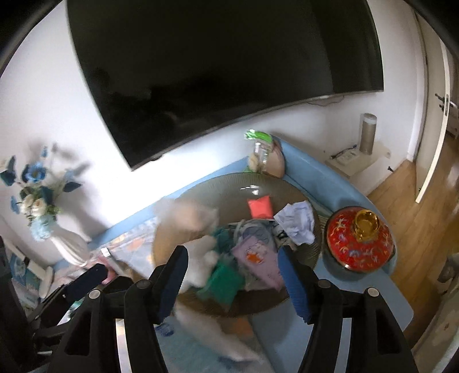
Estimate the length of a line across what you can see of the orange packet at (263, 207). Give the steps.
True span ≈ 4.5 cm
Edges: (250, 211), (272, 206)
Apparent span = √((272 - 250)² + (211 - 206)²) = 23 px
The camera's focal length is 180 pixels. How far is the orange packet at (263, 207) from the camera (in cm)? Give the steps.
Depth = focal length × true span / apparent span = 180 × 4.5 / 23 = 35.2 cm
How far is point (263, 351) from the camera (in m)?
0.186
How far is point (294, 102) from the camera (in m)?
0.369
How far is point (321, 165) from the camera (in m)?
0.311
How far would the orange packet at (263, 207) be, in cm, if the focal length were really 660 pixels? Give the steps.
Depth = focal length × true span / apparent span = 660 × 4.5 / 23 = 129.1 cm
